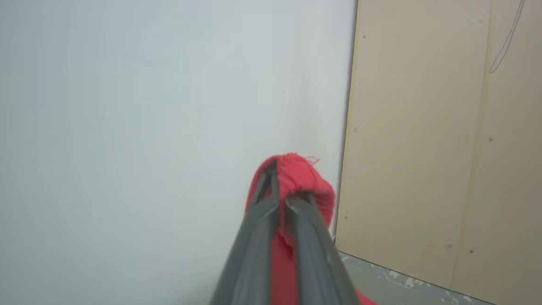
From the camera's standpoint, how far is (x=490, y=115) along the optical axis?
76.1cm

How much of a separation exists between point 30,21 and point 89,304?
525 mm

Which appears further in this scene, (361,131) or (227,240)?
(361,131)

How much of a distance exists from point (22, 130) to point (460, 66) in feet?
4.016

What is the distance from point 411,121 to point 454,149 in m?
0.186

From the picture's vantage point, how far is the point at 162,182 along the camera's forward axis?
54.3 cm

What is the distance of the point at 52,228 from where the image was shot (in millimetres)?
386

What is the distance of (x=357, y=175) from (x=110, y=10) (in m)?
1.028

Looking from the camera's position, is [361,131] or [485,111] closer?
[485,111]

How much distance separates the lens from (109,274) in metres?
0.461

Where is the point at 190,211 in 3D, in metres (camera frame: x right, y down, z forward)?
(-0.217, 0.160, 0.606)

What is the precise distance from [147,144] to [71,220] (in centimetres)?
20.3

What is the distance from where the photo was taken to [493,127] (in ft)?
2.487

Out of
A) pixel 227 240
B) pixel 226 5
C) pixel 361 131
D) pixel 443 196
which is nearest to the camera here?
pixel 226 5

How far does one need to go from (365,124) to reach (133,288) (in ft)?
3.351

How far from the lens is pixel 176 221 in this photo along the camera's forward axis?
1.899 feet

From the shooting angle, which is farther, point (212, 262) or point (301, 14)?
point (301, 14)

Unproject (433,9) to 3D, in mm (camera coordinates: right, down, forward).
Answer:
(628, -557, 863)

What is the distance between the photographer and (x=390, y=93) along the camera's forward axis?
3.155ft

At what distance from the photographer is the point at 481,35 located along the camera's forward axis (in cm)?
77.1

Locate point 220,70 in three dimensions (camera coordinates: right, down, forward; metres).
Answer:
(-0.135, -0.220, 0.613)

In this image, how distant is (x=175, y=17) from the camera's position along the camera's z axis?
50.7cm

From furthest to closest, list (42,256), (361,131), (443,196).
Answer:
(361,131) > (443,196) > (42,256)
